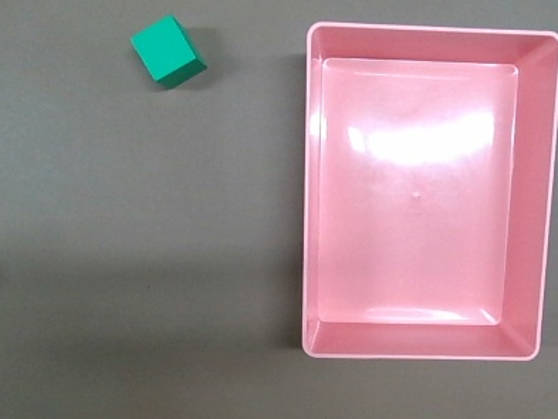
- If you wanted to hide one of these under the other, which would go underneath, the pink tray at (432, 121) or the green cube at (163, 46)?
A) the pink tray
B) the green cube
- B)
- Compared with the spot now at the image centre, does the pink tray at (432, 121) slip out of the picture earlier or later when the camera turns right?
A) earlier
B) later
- B)
